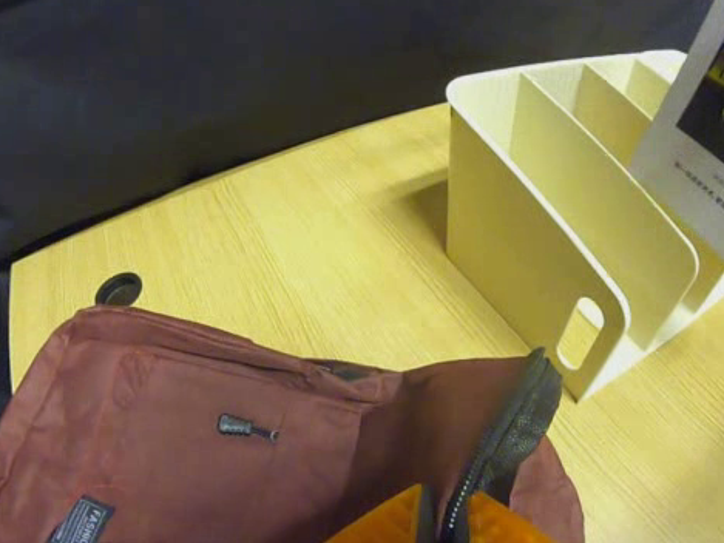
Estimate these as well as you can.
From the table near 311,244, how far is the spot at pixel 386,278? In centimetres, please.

9.6 centimetres

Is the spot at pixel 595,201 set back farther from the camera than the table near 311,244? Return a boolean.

false

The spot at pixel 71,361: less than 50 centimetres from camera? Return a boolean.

true

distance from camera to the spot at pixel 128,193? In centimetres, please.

54.9 centimetres

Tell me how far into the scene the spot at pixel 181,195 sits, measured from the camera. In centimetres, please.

60.1 centimetres

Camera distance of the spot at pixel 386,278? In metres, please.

0.482 metres

